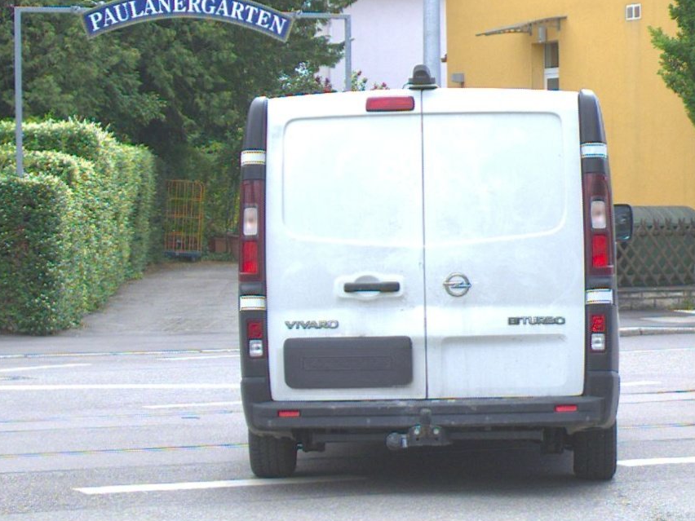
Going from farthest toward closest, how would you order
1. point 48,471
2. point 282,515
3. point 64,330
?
point 64,330
point 48,471
point 282,515

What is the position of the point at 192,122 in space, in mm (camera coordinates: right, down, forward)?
(-2876, -2533, 51634)

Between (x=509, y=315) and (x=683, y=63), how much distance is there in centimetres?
3075

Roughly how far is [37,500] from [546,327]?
256 centimetres

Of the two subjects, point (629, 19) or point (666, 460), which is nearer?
point (666, 460)

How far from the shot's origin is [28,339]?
34.0 meters

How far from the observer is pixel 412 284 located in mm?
13018

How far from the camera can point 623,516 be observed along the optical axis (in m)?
12.8

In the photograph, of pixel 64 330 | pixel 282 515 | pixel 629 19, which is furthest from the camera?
pixel 629 19

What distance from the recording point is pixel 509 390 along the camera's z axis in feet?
42.6

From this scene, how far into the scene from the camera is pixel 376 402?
1304 centimetres

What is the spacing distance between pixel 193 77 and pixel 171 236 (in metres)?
3.17

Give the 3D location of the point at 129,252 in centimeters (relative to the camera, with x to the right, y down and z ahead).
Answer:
(-308, -11, 3964)

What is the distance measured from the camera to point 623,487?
13.5 m

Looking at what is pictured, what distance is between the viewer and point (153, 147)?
4460 centimetres

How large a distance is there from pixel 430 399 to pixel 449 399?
0.09m

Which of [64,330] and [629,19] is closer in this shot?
[64,330]

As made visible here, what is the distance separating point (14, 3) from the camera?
46871mm

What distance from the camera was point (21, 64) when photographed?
1853 inches

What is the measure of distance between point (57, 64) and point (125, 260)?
7.87 metres

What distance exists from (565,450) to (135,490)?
2183 mm

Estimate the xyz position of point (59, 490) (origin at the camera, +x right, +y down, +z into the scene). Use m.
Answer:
(-1.41, 1.12, 13.76)

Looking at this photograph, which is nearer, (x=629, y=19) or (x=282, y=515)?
(x=282, y=515)
